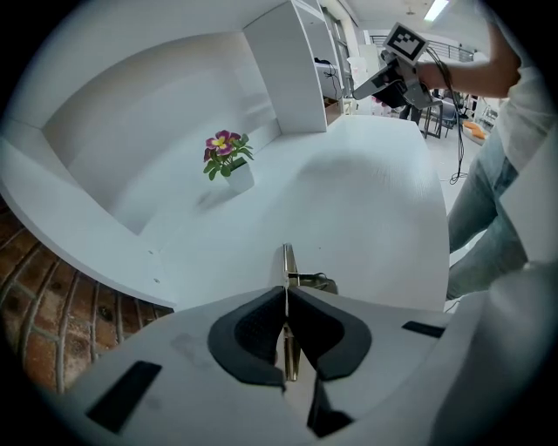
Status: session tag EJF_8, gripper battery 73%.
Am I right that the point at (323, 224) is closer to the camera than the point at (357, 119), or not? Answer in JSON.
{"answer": true}

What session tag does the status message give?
EJF_8

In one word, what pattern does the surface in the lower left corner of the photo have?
Brick

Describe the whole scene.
A wide-angle view looks past dark gripper fingers onto a white surface with a small potted flower and a thin metallic object. On the right, a person in jeans holds a device bearing a black-and-white marker. A white shelf unit stands at the back, with a bright room beyond it.

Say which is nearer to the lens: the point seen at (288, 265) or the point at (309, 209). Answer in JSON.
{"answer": "point seen at (288, 265)"}

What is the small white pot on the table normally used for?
It is used for holding a plant or flowers.

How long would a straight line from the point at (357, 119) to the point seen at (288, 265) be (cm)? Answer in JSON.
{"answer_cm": 66.9}

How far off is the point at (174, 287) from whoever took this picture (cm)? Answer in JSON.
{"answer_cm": 21.1}

